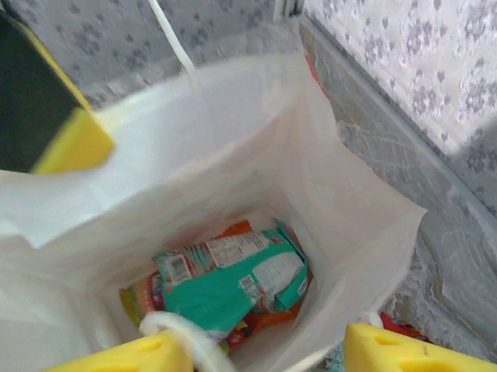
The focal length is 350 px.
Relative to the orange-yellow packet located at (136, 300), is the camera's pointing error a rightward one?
yes
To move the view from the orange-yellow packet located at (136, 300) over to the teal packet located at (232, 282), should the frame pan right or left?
right
